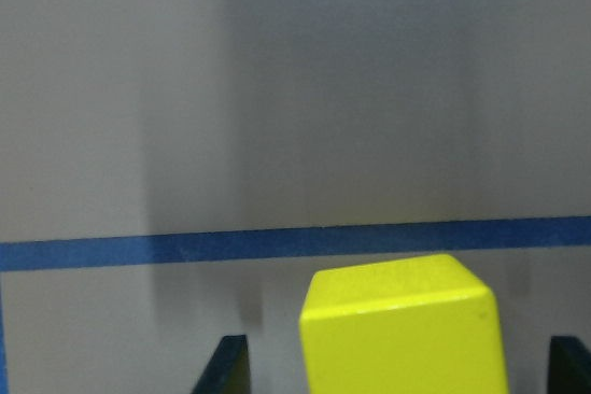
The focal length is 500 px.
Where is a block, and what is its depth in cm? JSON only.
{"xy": [403, 342], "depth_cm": 12.7}
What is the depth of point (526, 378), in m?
0.18
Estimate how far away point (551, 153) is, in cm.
17.5
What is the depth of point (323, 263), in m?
0.18
